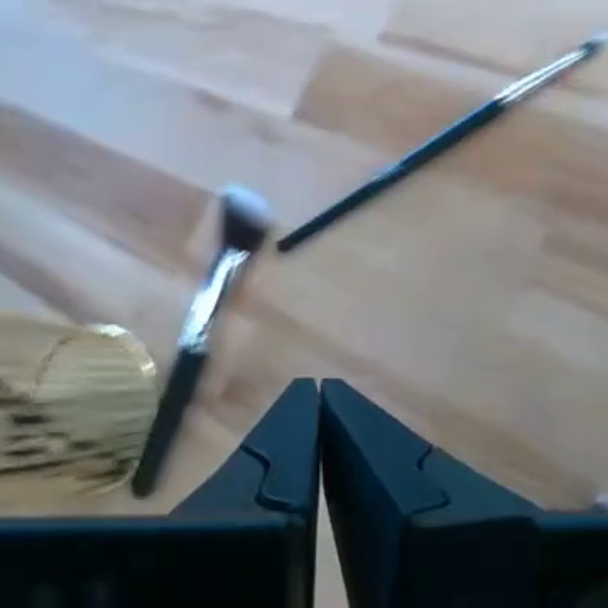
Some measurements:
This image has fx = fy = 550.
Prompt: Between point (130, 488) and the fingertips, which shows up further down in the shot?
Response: Point (130, 488).

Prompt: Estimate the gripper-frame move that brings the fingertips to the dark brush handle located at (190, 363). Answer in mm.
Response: Left: 48 mm; down: 50 mm; forward: 115 mm.

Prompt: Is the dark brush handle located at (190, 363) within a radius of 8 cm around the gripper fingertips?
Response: No.

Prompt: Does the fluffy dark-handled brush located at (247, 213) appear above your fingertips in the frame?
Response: Yes.

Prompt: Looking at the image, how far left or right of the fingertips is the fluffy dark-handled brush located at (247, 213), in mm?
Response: Left: 23 mm.

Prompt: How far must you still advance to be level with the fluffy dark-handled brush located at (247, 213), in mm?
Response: About 139 mm.

